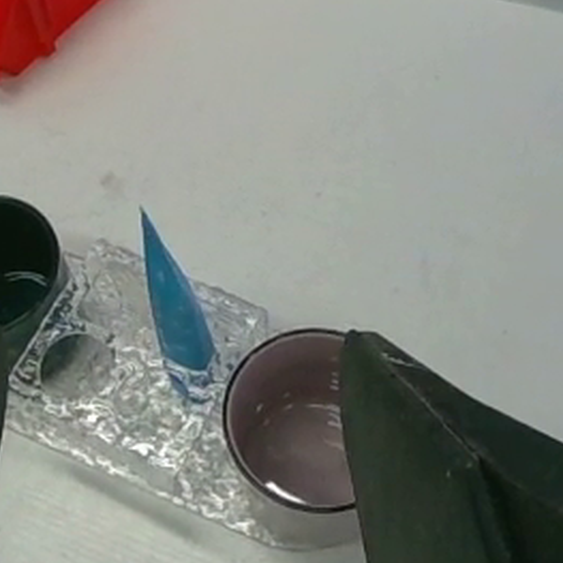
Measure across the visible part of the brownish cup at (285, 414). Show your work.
Real size ≈ 11.1 cm
Endpoints: (280, 336), (296, 547)
Size in pixels = √((296 − 280)² + (547 − 336)²) = 212 px
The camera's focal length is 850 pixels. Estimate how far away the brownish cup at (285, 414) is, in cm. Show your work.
Distance = focal length × real size / size in pixels = 850 × 11.1 / 212 = 44.5 cm
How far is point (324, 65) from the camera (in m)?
0.615
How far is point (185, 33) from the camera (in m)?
0.646
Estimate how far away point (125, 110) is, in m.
0.612
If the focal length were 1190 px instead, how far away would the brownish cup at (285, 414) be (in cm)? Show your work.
Distance = focal length × real size / size in pixels = 1190 × 11.1 / 212 = 62.3 cm
